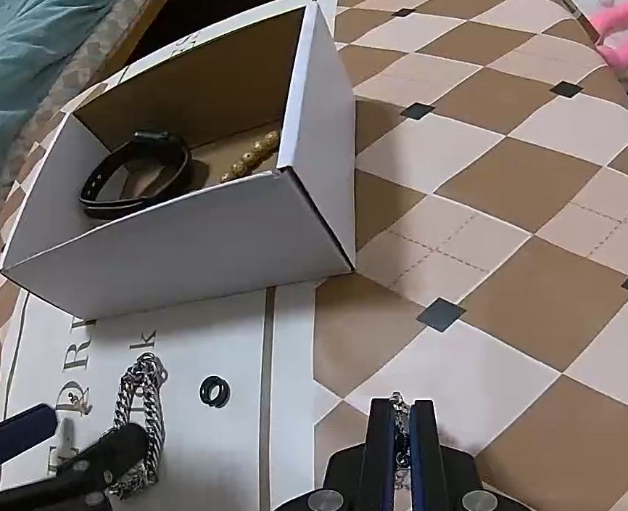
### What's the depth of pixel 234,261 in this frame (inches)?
7.3 in

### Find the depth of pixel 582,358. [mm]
136 mm

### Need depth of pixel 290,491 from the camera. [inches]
6.1 in

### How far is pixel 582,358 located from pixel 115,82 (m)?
0.492 m

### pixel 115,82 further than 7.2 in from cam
Yes

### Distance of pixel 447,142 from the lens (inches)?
8.3 in

